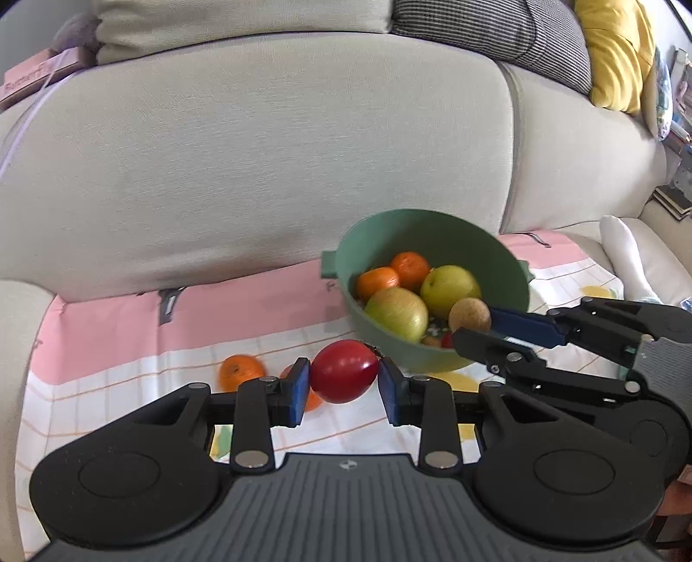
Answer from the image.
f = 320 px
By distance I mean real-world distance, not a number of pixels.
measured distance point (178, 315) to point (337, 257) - 0.194 metres
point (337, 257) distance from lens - 0.305 metres
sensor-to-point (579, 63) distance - 0.408 metres
